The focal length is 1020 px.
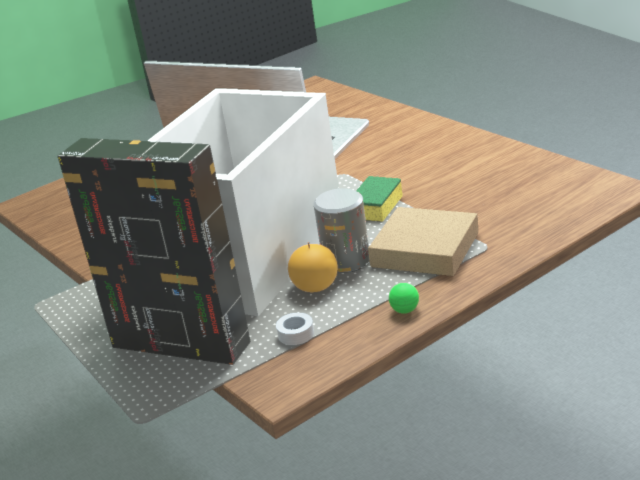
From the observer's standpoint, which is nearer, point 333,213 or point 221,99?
point 333,213

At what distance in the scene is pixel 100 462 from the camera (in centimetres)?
231.2

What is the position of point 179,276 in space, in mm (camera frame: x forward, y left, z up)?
(1322, 183, -47)

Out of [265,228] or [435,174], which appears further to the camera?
[435,174]

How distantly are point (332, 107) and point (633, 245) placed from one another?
44.00 inches

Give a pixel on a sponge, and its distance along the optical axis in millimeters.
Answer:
(380, 196), 1663 millimeters

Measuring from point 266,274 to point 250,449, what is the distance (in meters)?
0.913

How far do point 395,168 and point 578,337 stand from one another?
889 mm

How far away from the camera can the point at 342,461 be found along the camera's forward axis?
2.205 meters

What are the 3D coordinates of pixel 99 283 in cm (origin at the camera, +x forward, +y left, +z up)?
(138.7, 30.1, -5.9)

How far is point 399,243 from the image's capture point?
1521 mm

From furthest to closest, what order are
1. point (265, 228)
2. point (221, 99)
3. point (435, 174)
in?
point (435, 174), point (221, 99), point (265, 228)

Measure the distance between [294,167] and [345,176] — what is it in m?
0.319

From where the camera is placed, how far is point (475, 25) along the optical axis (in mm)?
4602

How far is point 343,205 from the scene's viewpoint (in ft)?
4.885

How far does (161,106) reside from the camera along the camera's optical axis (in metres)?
1.929

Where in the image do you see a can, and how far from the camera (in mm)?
(343, 227), 1493 mm

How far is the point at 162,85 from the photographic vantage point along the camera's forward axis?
1.896 m

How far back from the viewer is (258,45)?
4503 mm
